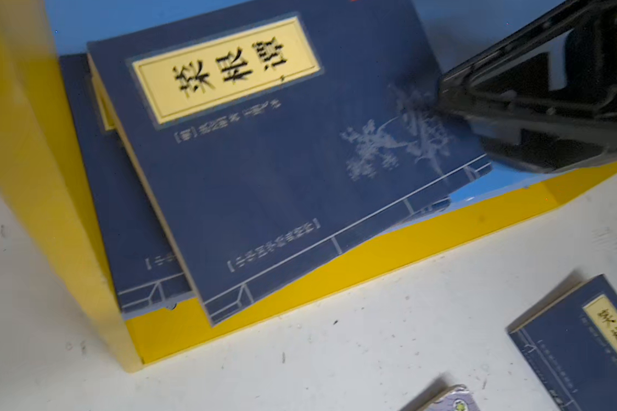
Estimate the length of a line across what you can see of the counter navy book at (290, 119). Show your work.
Real size: about 13.0 cm
Endpoints: (236, 5), (351, 247)
Size in pixels = sqrt((351 - 236)^2 + (247 - 5)^2) = 268 px
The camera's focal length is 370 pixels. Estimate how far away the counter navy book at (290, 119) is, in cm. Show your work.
Depth = focal length * real size / size in pixels = 370 * 13.0 / 268 = 17.9 cm
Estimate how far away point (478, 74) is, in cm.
17.7
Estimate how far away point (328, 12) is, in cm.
20.7
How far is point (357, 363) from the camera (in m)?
0.322
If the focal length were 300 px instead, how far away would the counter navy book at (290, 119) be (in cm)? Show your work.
Depth = focal length * real size / size in pixels = 300 * 13.0 / 268 = 14.6 cm
